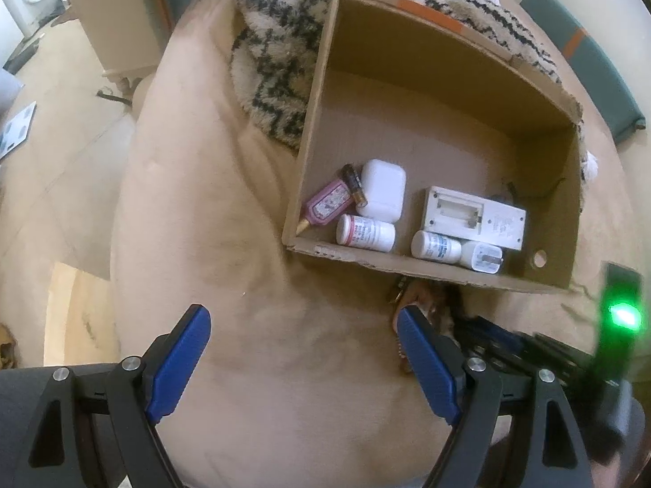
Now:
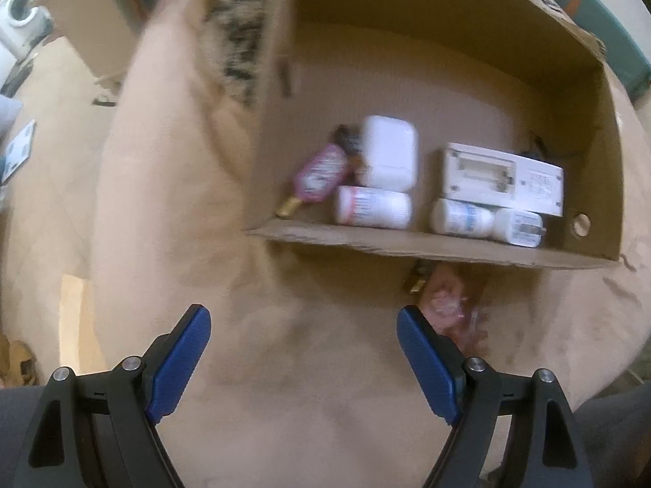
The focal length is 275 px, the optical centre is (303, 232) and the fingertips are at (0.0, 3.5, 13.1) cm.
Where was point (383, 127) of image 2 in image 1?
[381, 170]
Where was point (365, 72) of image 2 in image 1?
[372, 119]
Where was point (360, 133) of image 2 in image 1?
[362, 173]
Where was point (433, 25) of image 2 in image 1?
[433, 83]
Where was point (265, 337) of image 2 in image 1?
[273, 331]
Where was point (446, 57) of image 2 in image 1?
[440, 109]
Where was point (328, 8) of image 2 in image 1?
[348, 60]
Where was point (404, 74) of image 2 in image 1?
[403, 124]
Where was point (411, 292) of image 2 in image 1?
[390, 302]
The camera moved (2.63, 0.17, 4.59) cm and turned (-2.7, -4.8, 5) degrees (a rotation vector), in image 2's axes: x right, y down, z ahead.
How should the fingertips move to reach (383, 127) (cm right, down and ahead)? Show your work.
Same point in image 1: (381, 170)
Lens distortion: too large to triangulate
Depth: about 18.0 cm
Right of the camera: about 5.7 cm
Down from the camera: about -7.4 cm
From the fingertips = (right, down, depth) - fingertips = (5.7, -7.4, 18.0) - (0.0, 3.5, 13.1) = (5.7, -10.9, 4.9) cm
Between the fingers? no
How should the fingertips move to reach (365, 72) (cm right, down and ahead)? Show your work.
Same point in image 1: (372, 119)
Lens distortion: too large to triangulate
Depth: about 19.4 cm
Right of the camera: about 5.1 cm
Down from the camera: about -13.1 cm
From the fingertips = (right, down, depth) - fingertips = (5.1, -13.1, 19.4) - (0.0, 3.5, 13.1) = (5.1, -16.6, 6.3) cm
Between the fingers? no
